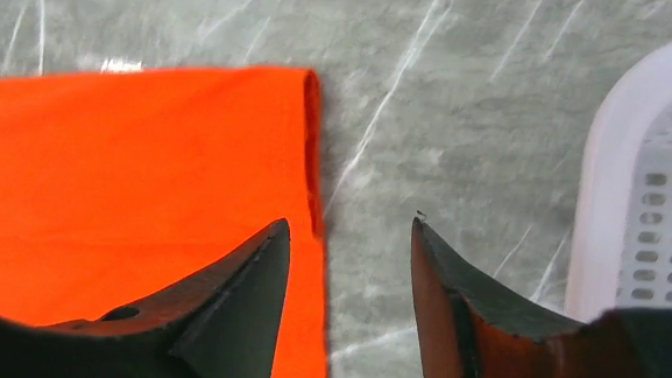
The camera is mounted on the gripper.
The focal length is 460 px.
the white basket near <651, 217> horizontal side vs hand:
Right
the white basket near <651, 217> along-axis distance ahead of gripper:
5 cm
